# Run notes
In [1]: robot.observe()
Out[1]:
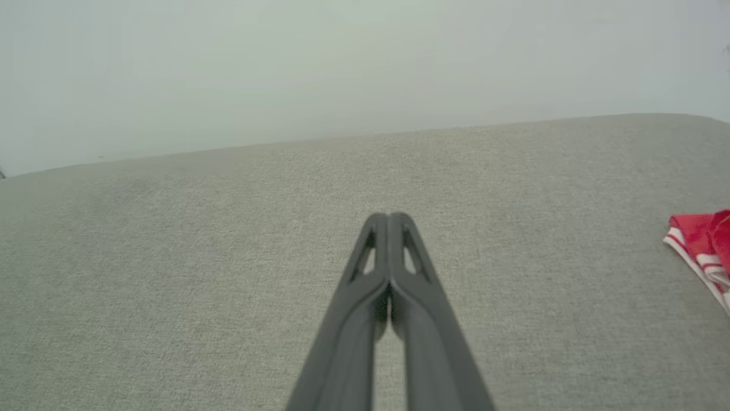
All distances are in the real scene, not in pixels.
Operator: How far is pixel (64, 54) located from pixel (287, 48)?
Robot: 0.407 m
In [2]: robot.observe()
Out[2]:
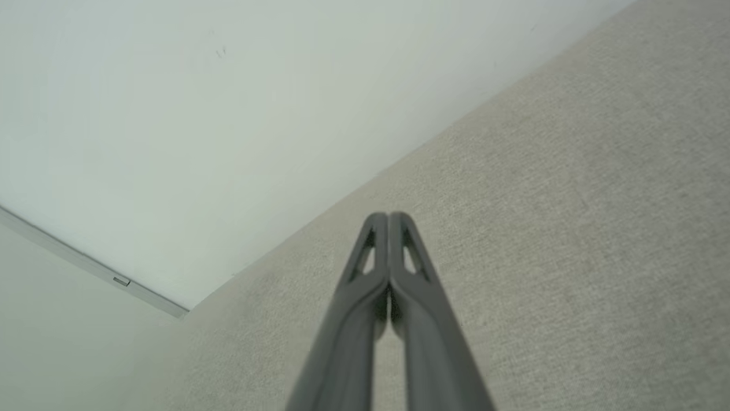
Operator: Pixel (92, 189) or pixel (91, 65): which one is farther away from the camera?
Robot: pixel (92, 189)
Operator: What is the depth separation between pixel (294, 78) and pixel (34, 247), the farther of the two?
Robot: 0.266 m
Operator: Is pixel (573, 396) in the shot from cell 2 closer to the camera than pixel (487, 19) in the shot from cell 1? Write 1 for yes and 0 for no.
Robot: 1
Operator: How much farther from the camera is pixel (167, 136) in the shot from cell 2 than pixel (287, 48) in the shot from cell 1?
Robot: 0.112 m
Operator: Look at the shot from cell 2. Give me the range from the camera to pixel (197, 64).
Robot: 0.635 m
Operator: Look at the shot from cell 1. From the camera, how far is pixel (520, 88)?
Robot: 0.598 m
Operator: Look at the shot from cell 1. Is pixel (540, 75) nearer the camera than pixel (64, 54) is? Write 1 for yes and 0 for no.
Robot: 1
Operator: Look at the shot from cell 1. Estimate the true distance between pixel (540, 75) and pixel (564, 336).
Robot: 0.474 m
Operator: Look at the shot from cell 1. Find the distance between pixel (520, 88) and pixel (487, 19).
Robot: 0.120 m
